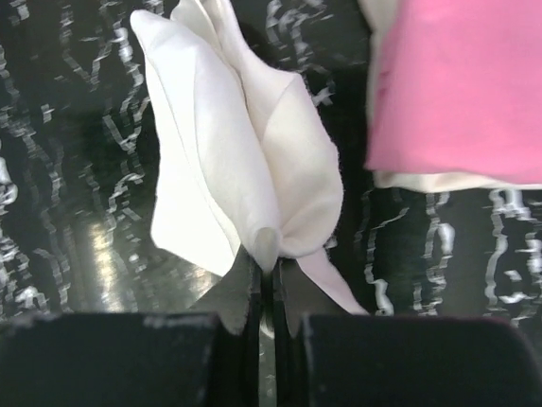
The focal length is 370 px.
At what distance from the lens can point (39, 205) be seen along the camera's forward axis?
14.76 inches

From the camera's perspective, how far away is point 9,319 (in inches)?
16.10

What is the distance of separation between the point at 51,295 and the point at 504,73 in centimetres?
45.2

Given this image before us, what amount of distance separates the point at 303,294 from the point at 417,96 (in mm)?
197

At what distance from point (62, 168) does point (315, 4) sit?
0.919 feet

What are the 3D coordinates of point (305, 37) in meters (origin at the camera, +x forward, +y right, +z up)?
(0.303, 0.029, 0.137)

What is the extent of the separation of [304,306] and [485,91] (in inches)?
8.60

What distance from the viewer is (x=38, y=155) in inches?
14.33

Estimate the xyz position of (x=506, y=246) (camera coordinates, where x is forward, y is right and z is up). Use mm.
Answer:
(308, 198, -36)

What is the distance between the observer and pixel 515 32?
0.22 meters

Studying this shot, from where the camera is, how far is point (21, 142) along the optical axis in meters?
0.36

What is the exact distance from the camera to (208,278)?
1.179 feet

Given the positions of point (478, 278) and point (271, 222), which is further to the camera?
point (478, 278)

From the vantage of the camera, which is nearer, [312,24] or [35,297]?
[312,24]

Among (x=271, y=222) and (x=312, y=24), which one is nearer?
(x=271, y=222)

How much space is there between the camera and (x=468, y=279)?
319mm

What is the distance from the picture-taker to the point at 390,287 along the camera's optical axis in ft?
1.09

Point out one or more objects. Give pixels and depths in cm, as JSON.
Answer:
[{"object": "cream shirt", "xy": [457, 182], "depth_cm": 28.2}]
